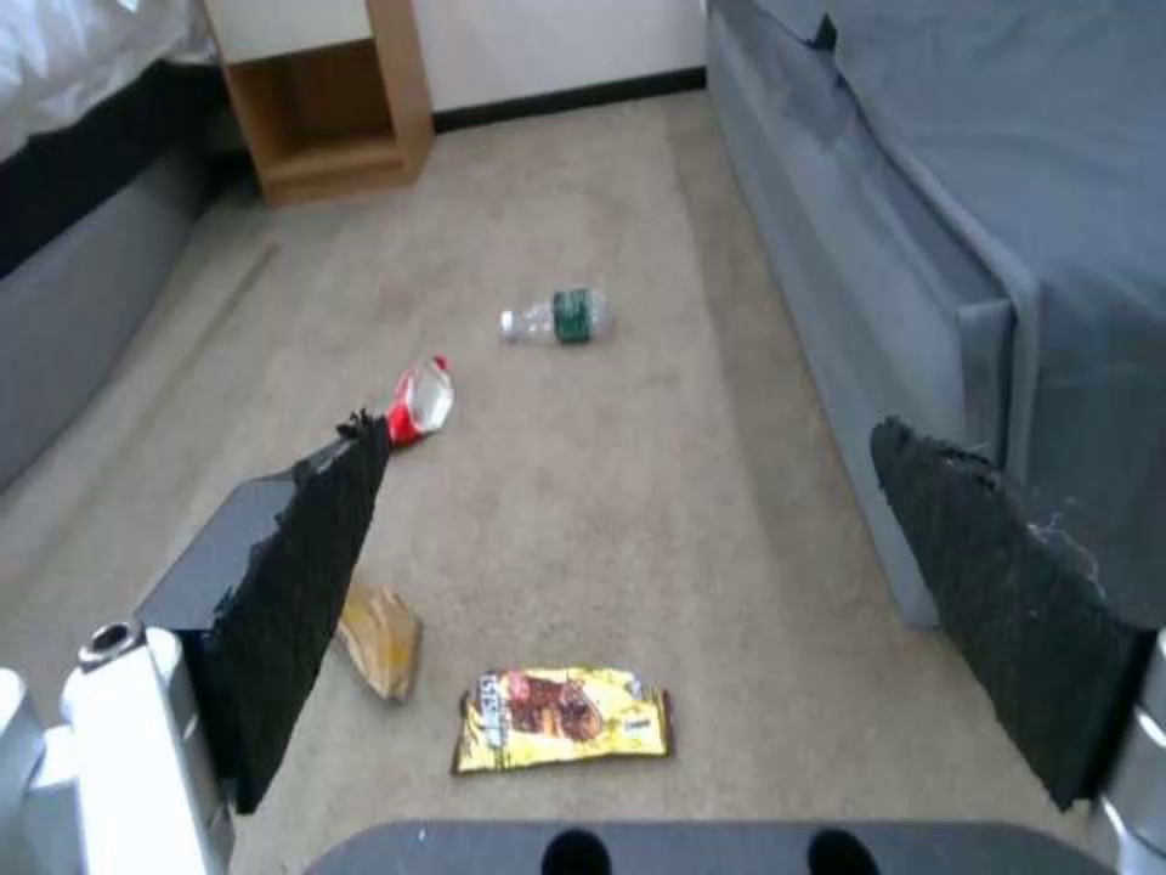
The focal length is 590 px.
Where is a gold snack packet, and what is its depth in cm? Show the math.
Pixel: (536, 715)
Endpoints: (463, 723), (668, 709)
Size in pixels = sqrt((668 - 463)**2 + (723 - 709)**2) = 205 px
True size ~ 19.5 cm
Distance = focal length * true size / size in pixels = 590 * 19.5 / 205 = 56.1 cm
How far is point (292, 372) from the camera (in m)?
1.025
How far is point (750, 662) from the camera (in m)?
0.578
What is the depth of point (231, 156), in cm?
175.5
